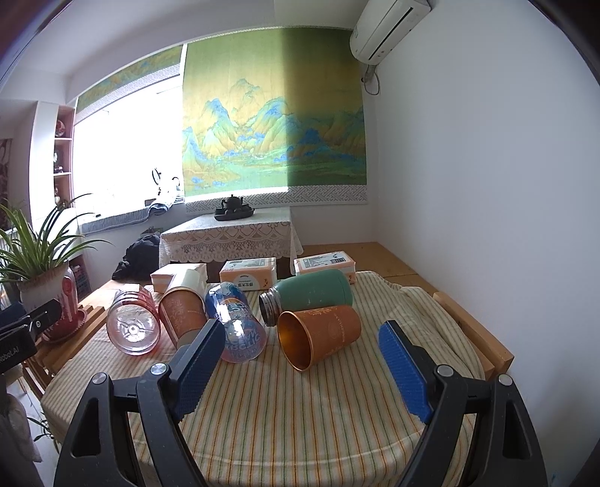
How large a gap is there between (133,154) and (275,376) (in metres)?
2.942

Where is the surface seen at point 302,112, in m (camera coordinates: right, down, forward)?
(0.010, -1.119, 1.503)

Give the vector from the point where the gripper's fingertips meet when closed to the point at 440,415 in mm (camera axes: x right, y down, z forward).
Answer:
(40, 9, -82)

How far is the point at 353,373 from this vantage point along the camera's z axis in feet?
0.780

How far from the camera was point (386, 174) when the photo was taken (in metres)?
1.531

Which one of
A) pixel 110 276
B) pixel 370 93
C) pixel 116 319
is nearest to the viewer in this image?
pixel 116 319

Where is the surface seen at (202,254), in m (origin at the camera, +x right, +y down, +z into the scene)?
(-0.503, -0.027, 1.106)

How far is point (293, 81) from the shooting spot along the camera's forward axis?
1400 mm

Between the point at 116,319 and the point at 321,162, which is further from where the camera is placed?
the point at 321,162

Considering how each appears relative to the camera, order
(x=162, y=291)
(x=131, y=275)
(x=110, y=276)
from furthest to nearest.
1. (x=110, y=276)
2. (x=131, y=275)
3. (x=162, y=291)

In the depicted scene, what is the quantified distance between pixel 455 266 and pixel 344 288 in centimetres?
86.7

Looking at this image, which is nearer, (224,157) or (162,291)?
(162,291)

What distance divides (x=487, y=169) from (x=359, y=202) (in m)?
1.193

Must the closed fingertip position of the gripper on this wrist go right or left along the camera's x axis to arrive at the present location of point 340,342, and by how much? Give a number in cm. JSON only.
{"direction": "right", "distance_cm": 4.4}

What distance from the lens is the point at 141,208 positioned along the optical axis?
5.438ft

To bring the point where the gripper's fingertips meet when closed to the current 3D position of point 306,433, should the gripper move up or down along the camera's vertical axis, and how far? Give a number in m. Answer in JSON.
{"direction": "down", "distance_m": 0.123}

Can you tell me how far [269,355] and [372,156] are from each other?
1.769m

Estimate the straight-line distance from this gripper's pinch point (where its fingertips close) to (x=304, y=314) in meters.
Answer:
0.119

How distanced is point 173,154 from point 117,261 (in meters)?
1.271

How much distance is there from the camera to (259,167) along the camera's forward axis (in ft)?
5.371

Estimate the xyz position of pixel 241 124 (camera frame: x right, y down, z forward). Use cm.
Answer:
(-45.5, -103.0, 150.9)

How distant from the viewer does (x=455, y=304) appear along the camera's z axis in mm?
388

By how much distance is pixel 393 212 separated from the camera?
1503 millimetres

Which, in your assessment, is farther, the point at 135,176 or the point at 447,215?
the point at 135,176

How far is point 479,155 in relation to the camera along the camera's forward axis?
24.75 inches

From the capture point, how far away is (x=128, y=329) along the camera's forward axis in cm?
23.7

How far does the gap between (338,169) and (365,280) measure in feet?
4.685
